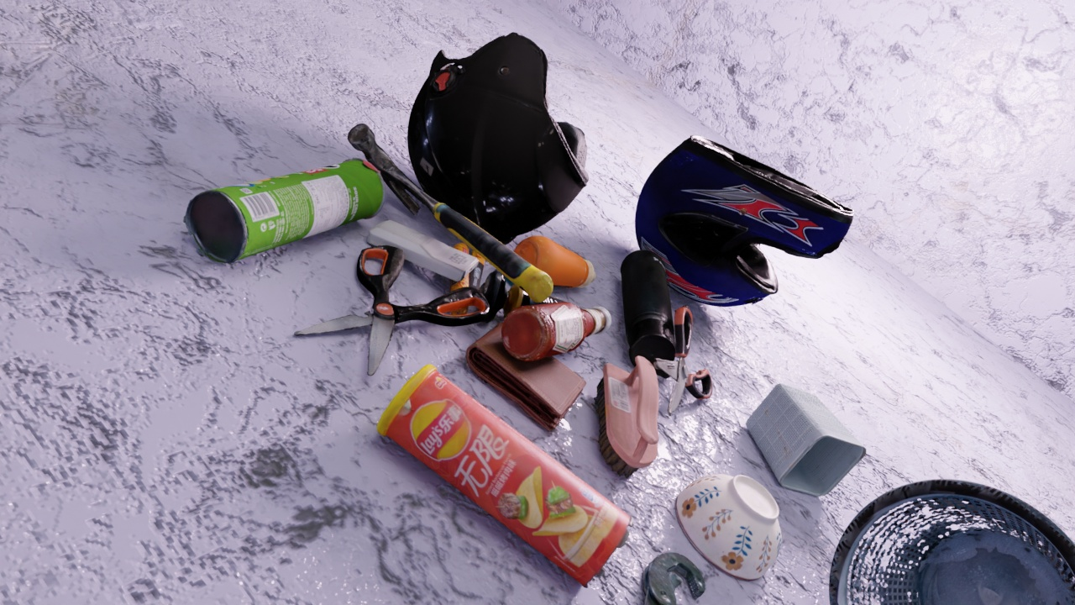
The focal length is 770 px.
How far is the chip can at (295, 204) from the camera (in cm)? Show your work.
Opposite edges: (192, 235), (380, 175)
Physical size parallel to the image plane: about 20.3 cm
Size in pixels = sqrt((380 - 192)^2 + (235 - 175)^2) = 197 px
Depth = focal length * physical size / size in pixels = 770 * 20.3 / 197 = 79.3 cm
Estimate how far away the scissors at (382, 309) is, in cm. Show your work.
Opposite edges: (295, 335), (503, 282)
Physical size parallel to the image plane: about 21.7 cm
Size in pixels = sqrt((503 - 295)^2 + (335 - 282)^2) = 215 px
Depth = focal length * physical size / size in pixels = 770 * 21.7 / 215 = 77.7 cm
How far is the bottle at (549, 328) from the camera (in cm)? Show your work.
Opposite edges: (501, 337), (611, 321)
Physical size parallel to the image plane: about 12.5 cm
Size in pixels = sqrt((611 - 501)^2 + (337 - 321)^2) = 111 px
Depth = focal length * physical size / size in pixels = 770 * 12.5 / 111 = 86.7 cm
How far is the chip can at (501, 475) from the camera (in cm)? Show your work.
Opposite edges: (395, 394), (610, 557)
Physical size parallel to the image plane: about 22.3 cm
Size in pixels = sqrt((610 - 395)^2 + (557 - 394)^2) = 270 px
Depth = focal length * physical size / size in pixels = 770 * 22.3 / 270 = 63.6 cm
